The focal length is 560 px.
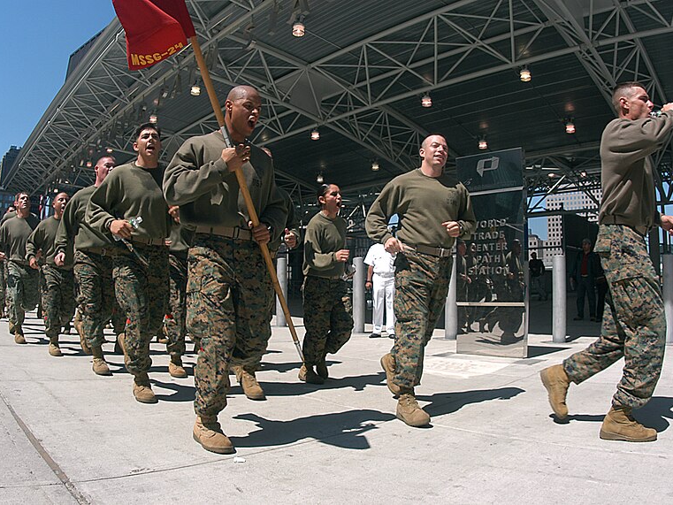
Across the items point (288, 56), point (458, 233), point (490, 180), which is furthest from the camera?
point (288, 56)

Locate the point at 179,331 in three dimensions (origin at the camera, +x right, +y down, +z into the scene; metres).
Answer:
(-1.54, 0.78, 5.48)

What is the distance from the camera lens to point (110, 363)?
5.99 meters

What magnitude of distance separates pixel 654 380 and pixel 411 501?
5.90ft

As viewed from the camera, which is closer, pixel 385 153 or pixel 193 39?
pixel 193 39

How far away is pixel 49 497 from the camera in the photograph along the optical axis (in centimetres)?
221

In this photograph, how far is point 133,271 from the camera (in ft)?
14.1

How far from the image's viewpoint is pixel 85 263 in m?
5.31

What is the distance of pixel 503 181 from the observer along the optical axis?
6.96 meters

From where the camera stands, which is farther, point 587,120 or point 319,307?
point 587,120

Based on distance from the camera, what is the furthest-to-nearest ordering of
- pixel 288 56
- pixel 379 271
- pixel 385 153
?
pixel 385 153, pixel 288 56, pixel 379 271

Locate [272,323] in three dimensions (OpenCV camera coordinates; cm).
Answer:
(-138, 154, 1206)

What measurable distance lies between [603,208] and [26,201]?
8.15 m

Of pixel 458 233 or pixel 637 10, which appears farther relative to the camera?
pixel 637 10

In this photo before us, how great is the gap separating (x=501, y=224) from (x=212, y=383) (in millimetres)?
4988

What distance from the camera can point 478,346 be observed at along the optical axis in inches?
276

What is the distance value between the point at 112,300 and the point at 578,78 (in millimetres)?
14243

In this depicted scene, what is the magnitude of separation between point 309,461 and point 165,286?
2316mm

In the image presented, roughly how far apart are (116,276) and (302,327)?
7.03 m

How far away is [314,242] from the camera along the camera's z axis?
5421mm

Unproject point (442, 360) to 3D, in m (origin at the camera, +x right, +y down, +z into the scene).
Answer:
(1.27, 1.29, 6.66)

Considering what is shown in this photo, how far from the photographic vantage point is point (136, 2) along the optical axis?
10.5 feet

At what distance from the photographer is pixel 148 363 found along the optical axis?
423cm
